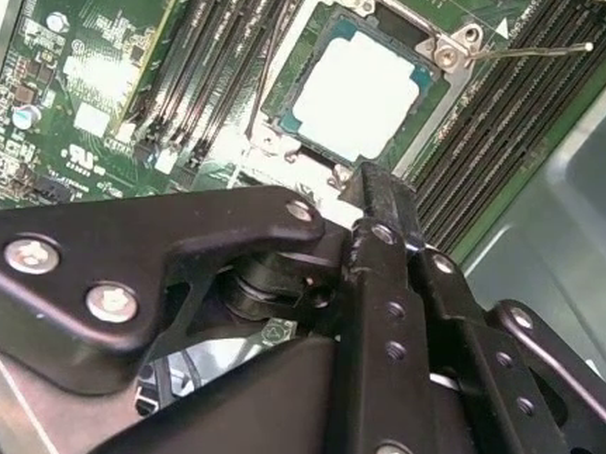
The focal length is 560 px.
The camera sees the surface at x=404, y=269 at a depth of 11.4 centimetres.
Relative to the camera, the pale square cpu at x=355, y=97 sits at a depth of 23.6 centimetres.
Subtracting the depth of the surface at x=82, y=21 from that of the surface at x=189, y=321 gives -13.3 centimetres.
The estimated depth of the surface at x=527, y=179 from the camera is 25.9 centimetres.
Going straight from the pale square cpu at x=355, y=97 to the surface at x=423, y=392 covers 17.9 centimetres.
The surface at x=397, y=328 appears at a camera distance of 8.7 centimetres.
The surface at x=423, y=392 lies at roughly 7.5 centimetres from the camera.
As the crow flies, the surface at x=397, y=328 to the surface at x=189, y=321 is 3.9 centimetres.
